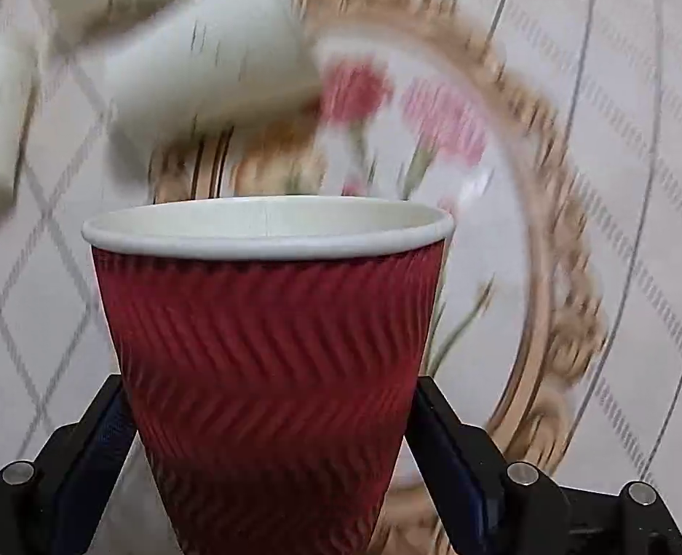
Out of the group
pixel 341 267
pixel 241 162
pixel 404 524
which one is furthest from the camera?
pixel 241 162

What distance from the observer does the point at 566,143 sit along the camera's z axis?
194 mm

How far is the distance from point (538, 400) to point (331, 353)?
0.457ft

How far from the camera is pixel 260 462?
7.6 cm

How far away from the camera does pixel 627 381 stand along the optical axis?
173 mm

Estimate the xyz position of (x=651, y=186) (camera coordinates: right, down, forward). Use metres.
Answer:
(0.165, -0.045, 0.190)

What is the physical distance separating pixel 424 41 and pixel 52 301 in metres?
0.227

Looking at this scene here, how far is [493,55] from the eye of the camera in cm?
20.4

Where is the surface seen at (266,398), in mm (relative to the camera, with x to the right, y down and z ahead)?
(-12, 20, 71)

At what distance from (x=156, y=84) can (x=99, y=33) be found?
12.2 centimetres

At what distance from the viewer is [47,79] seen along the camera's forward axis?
0.209 meters

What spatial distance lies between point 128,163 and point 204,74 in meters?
0.072

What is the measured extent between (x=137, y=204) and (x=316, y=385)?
158mm

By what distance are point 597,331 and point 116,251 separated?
19.1 centimetres

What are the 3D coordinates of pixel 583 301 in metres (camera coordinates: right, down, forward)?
(0.109, 0.011, 0.180)

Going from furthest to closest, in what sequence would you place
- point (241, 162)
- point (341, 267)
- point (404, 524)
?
1. point (241, 162)
2. point (404, 524)
3. point (341, 267)

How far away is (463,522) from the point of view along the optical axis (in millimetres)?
75

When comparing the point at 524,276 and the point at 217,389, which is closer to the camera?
the point at 217,389

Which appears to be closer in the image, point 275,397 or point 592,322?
point 275,397

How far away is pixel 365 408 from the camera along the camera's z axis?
0.262 ft

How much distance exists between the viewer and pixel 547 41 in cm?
20.6

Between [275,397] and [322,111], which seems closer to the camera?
[275,397]

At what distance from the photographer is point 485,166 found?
192 millimetres
